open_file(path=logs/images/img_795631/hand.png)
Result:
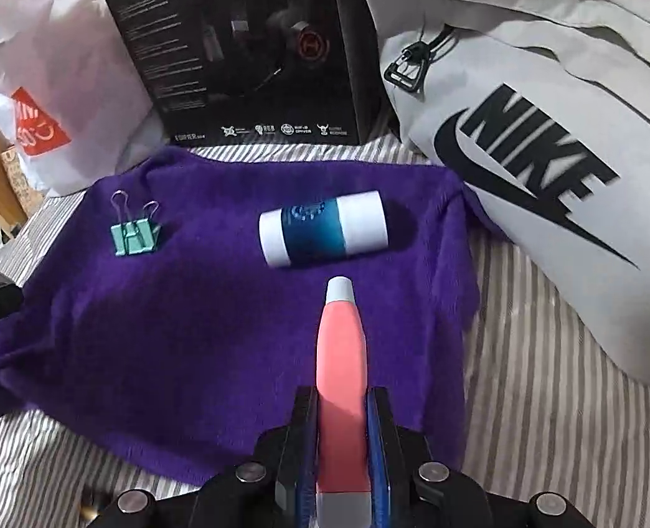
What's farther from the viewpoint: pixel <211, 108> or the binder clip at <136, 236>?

Pixel <211, 108>

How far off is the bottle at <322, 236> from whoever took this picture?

8.8 inches

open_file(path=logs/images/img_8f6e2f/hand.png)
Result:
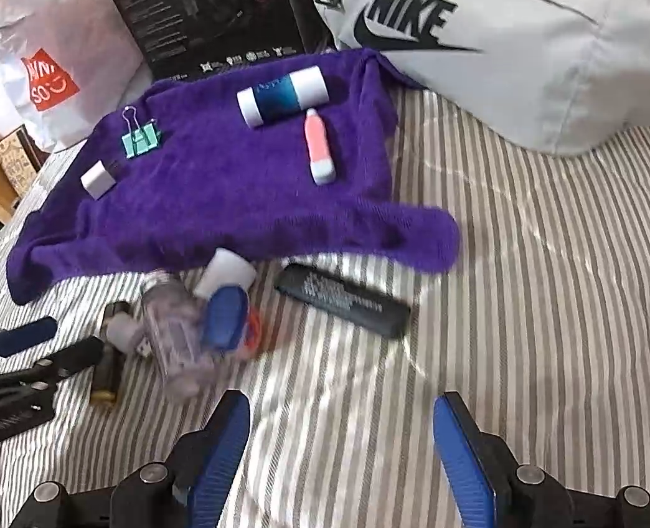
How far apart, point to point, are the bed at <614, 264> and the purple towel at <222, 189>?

11.2 inches

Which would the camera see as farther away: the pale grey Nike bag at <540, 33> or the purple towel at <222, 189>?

The purple towel

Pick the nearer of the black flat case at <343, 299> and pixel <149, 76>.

The black flat case at <343, 299>

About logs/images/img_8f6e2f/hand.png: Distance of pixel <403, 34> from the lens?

10.4 inches

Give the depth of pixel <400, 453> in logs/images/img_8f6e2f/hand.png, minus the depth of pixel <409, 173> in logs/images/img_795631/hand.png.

-2.8 inches

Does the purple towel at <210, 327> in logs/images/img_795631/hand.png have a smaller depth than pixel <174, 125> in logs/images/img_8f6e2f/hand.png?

Yes

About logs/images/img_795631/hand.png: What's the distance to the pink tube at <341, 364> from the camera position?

4.6 inches

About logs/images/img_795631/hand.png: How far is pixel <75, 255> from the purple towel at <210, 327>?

6.8 inches

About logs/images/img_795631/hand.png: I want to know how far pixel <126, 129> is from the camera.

13.8 inches

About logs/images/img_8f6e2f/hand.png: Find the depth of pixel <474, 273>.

8.2 inches

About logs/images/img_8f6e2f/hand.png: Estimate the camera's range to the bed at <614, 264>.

7.4 inches

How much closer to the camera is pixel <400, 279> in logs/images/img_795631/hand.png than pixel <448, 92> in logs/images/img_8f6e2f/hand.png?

1.9 inches

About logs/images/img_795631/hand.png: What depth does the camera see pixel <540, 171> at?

6.5 inches

